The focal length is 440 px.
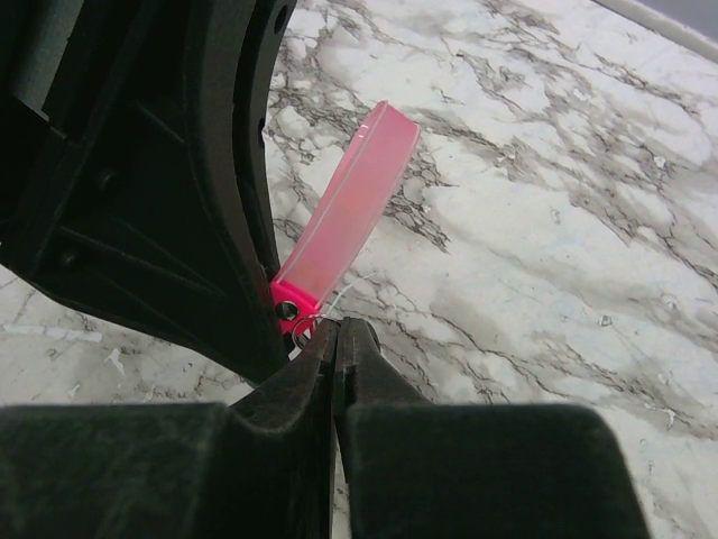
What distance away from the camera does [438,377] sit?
24.4cm

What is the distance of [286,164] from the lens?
32.9 centimetres

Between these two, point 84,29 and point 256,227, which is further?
point 256,227

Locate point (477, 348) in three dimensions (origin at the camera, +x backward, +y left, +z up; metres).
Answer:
(-0.253, -0.066, -0.044)

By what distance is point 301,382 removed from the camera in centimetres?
9.1

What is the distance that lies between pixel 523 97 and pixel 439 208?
0.469ft

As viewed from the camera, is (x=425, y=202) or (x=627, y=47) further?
(x=627, y=47)

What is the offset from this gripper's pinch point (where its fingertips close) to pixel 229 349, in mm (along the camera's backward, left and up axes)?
(6, 36, -7)

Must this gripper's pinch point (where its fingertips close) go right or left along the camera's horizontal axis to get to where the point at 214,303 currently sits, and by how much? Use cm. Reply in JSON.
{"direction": "left", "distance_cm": 3.8}

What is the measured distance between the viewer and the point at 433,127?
13.68 inches

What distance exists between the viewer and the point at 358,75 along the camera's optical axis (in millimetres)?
382

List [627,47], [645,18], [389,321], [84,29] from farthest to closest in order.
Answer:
[645,18] → [627,47] → [389,321] → [84,29]

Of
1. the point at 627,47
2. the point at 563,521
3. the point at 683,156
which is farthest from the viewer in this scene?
the point at 627,47

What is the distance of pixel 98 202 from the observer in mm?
116

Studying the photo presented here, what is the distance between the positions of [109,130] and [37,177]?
0.073 ft

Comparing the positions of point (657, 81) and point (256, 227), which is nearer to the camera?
point (256, 227)

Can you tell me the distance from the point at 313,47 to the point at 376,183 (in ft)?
1.029

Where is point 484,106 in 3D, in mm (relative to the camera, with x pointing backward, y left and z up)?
(-360, -101, 135)

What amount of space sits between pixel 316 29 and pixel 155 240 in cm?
37.0

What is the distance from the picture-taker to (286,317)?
0.146m

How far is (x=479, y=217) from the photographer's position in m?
0.301

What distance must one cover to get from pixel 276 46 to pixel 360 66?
284 millimetres

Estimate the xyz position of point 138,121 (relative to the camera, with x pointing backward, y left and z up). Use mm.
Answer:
(-104, 53, 36)

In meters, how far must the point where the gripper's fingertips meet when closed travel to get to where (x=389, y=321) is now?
0.116

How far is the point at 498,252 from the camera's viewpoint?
28.6 cm

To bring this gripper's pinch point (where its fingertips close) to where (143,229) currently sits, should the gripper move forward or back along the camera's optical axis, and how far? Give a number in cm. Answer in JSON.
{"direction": "back", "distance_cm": 2.6}

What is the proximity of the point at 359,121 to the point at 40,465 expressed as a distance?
1.139ft
